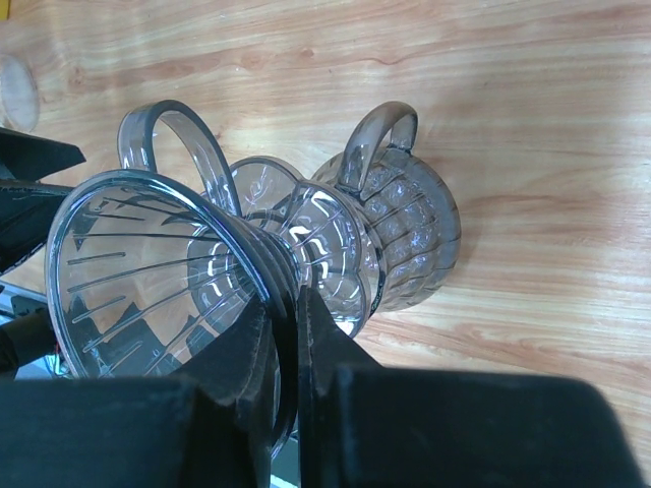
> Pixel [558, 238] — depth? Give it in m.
0.258 metres.
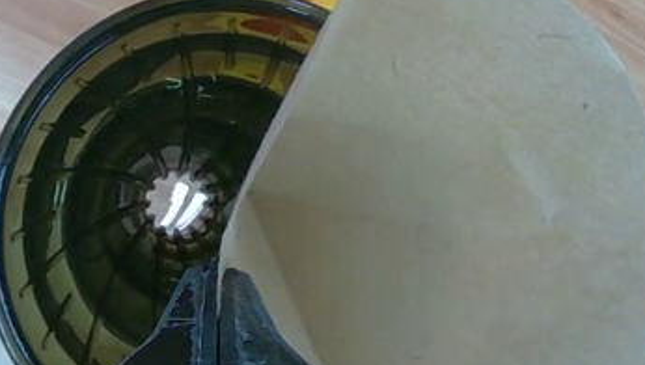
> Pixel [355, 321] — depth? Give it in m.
0.161 metres.
